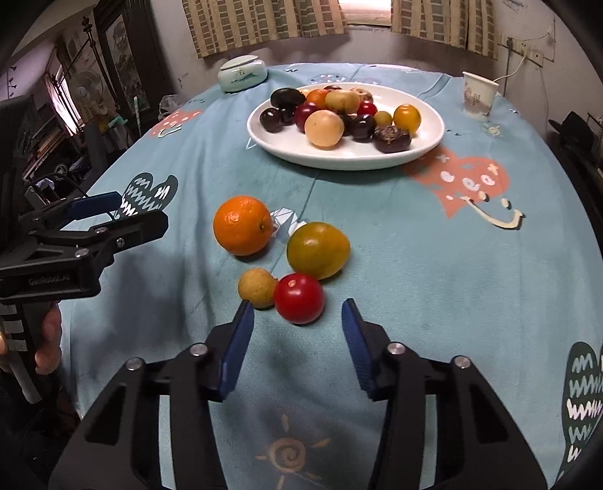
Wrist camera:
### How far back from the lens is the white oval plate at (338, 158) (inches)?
~7.4 inches

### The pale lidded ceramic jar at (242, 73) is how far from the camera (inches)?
~17.9 inches

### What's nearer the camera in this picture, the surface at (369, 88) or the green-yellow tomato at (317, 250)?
The green-yellow tomato at (317, 250)

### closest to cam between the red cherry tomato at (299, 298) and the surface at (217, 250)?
The red cherry tomato at (299, 298)

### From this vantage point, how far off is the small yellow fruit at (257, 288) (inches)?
~5.7 inches

